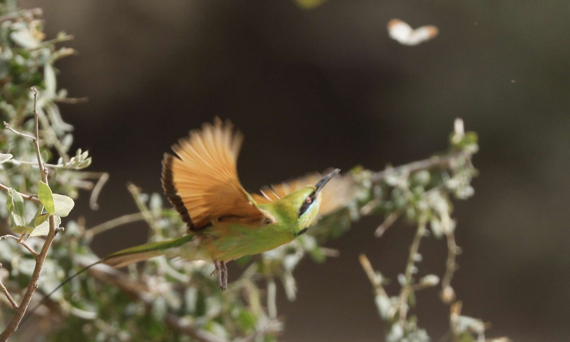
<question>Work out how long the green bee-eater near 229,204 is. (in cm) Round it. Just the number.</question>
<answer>23</answer>
